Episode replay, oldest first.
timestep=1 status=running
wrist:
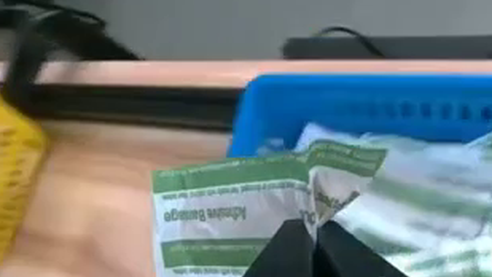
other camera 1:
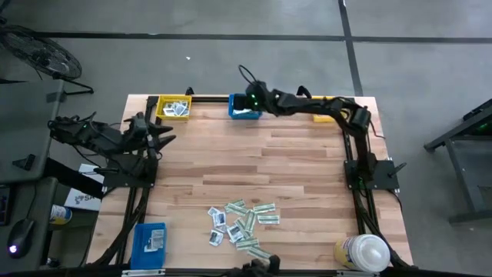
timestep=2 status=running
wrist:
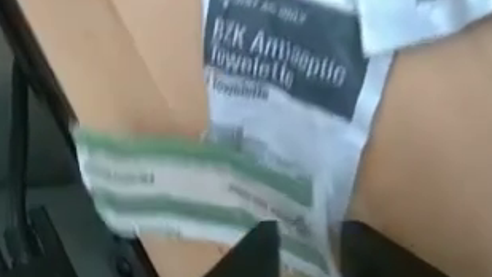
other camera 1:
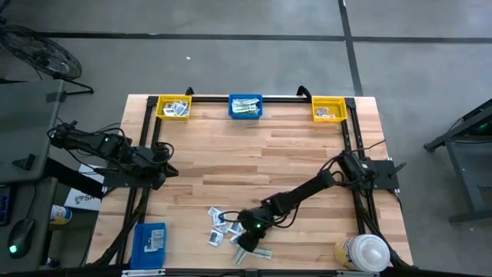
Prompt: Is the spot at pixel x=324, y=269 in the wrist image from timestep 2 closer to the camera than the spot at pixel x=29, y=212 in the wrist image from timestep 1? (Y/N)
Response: Y

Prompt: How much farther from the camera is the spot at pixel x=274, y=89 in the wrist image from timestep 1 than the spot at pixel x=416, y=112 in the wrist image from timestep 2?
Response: 5 inches

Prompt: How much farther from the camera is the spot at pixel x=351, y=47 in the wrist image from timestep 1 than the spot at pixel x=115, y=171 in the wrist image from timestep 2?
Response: 21 inches

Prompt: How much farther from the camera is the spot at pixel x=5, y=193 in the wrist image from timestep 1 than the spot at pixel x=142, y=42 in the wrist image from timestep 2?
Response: 8 inches

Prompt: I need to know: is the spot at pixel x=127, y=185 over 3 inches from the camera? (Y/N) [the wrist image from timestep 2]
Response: Y

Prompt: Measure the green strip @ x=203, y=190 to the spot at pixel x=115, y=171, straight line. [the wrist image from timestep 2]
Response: roughly 1 inch

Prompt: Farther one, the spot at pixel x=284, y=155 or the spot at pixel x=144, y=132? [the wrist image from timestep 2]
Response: the spot at pixel x=144, y=132

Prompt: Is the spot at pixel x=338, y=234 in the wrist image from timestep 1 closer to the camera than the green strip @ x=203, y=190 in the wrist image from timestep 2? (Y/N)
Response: Y

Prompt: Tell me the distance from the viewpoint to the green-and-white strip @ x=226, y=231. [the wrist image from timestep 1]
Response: roughly 5 inches

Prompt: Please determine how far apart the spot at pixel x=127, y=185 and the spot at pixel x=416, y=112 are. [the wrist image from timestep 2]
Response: roughly 3 inches

